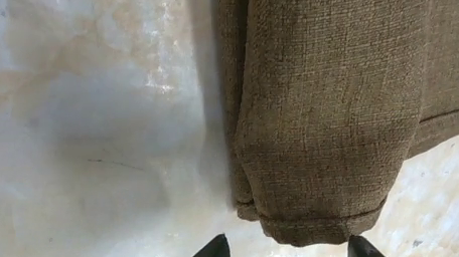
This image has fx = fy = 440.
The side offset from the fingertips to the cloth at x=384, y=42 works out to 3.0 centimeters right.
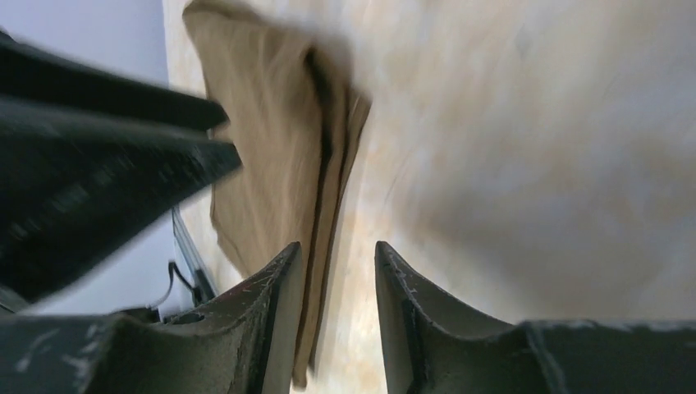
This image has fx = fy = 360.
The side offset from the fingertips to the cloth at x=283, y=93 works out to 2.7 centimeters left.
